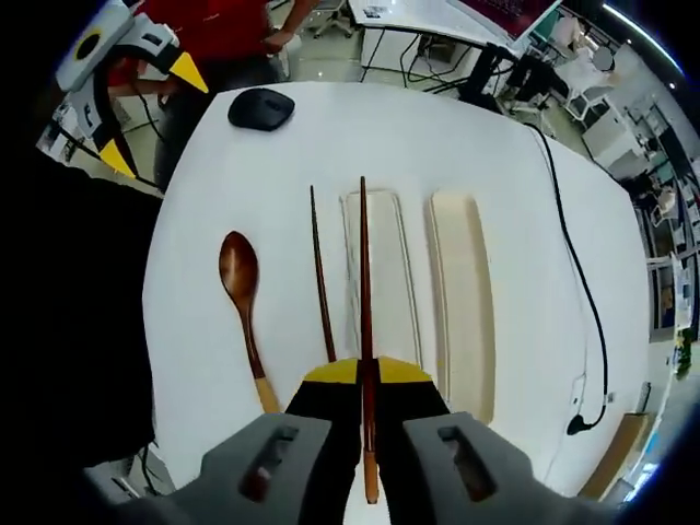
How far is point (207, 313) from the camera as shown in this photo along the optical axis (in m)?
0.18

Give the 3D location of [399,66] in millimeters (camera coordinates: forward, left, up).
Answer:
(1399, -305, 1548)

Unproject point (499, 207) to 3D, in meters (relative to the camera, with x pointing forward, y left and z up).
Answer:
(0.243, -0.167, 0.059)

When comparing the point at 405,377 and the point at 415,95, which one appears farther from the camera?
the point at 415,95

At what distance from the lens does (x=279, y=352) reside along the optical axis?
18.0cm

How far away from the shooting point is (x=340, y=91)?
0.27 metres

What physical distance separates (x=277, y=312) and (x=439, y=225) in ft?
0.56

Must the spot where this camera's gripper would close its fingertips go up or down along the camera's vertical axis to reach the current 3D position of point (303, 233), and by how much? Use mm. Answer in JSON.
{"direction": "up", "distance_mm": 76}

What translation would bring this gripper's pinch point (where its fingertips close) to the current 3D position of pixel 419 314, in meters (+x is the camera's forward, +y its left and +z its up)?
(0.072, -0.040, 0.003)

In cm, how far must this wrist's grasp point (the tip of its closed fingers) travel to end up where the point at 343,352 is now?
7.0

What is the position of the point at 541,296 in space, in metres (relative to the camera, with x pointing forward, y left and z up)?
(0.218, -0.221, -0.050)

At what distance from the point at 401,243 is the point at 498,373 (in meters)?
0.17

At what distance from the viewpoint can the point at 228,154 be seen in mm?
228

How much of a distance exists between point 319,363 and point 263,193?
175 millimetres

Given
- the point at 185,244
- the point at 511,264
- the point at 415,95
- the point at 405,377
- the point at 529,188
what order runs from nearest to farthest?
the point at 405,377 → the point at 185,244 → the point at 511,264 → the point at 529,188 → the point at 415,95

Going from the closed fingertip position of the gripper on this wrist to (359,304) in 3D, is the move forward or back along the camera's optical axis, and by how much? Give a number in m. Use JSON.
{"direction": "forward", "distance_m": 0.069}

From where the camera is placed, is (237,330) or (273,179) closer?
(237,330)

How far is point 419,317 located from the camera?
0.20m

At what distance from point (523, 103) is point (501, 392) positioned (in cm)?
232.0

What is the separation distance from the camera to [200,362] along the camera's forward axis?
0.17m

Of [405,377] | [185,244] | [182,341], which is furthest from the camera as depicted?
[185,244]

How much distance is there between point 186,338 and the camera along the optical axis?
17.0cm

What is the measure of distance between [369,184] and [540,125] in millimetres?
2407

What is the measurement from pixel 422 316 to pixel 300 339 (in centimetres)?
11.0

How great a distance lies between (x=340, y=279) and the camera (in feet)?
0.67

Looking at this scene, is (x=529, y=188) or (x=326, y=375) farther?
(x=529, y=188)

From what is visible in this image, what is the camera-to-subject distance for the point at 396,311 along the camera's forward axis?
0.652 feet
